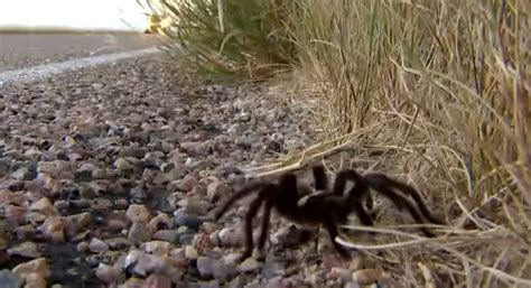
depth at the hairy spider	510 mm
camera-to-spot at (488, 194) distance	485 mm
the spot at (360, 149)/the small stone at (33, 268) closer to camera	the small stone at (33, 268)
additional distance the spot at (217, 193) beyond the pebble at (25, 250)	99 mm
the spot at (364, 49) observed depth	697 mm
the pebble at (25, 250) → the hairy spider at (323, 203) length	137 mm
